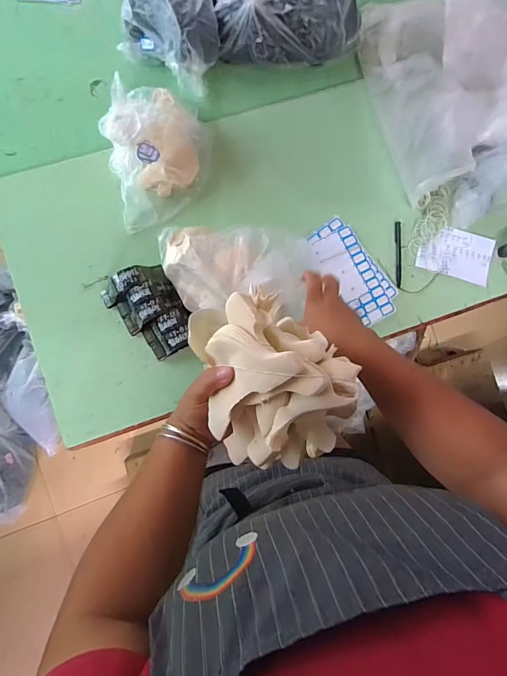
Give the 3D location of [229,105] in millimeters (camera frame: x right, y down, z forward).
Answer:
(-51, -484, 791)

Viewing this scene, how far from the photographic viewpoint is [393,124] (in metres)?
0.75

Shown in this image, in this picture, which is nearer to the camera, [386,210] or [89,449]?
[386,210]

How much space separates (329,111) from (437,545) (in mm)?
822

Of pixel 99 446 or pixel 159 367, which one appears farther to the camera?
pixel 99 446

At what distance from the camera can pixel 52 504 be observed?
4.398 ft

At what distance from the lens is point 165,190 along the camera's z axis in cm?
71.9

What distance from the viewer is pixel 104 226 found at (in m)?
0.73

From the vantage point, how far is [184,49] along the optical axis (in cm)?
66.9

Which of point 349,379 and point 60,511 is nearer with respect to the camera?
point 349,379

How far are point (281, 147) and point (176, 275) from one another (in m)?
0.36

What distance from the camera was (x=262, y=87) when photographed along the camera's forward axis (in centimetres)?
79.4

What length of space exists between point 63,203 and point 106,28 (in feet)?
1.23

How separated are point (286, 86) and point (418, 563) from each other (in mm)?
882

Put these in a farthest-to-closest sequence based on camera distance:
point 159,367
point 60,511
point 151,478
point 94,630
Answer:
1. point 60,511
2. point 159,367
3. point 151,478
4. point 94,630

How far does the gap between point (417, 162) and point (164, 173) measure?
0.48 metres

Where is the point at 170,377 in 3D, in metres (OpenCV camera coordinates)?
(-0.156, 0.074, 0.715)

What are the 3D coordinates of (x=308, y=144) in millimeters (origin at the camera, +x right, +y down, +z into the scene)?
(112, -398, 783)

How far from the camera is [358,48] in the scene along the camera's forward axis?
780mm

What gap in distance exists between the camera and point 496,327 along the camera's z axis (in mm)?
1548

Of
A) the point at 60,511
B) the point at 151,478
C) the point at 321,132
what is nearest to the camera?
the point at 151,478

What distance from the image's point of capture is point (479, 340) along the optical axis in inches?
60.98
